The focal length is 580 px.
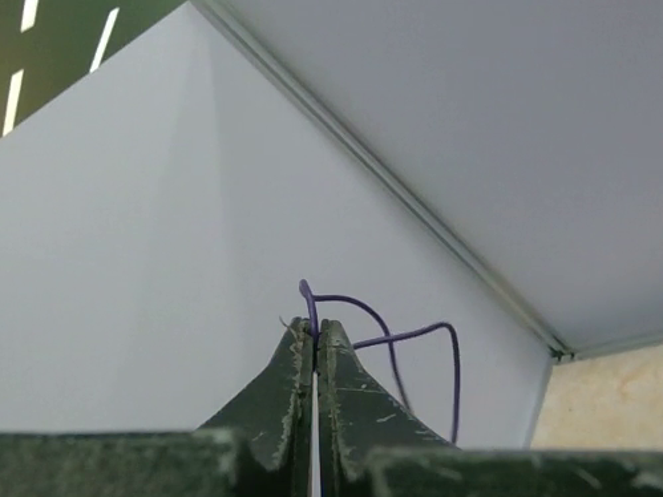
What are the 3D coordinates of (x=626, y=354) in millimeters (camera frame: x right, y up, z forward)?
(505, -182, 987)

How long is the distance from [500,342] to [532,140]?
406mm

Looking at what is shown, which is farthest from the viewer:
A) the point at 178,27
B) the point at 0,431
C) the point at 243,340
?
the point at 178,27

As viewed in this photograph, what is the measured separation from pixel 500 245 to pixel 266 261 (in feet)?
1.458

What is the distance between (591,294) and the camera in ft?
3.388

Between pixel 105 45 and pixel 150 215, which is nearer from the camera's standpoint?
pixel 150 215

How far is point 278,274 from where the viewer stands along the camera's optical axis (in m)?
0.882

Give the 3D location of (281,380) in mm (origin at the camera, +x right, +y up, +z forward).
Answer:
(-9, -23, 100)

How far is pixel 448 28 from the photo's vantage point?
0.819m

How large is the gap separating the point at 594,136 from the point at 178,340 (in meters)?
0.650

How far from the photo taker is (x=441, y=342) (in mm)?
1015

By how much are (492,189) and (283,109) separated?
0.380 metres

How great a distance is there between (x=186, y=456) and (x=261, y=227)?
86.4 cm

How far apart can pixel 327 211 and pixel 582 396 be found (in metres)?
0.544

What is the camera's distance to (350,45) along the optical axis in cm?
91.1

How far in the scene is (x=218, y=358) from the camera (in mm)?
786

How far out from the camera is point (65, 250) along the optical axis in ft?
2.372

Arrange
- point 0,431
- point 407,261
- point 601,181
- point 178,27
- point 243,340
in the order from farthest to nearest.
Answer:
point 407,261
point 178,27
point 601,181
point 243,340
point 0,431

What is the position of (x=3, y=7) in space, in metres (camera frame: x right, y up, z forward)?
(-1.628, 1.194, 2.803)

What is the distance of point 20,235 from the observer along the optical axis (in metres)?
0.700

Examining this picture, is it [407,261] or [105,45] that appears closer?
[407,261]

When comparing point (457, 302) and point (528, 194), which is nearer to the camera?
point (528, 194)

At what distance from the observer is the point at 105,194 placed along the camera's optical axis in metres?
0.776
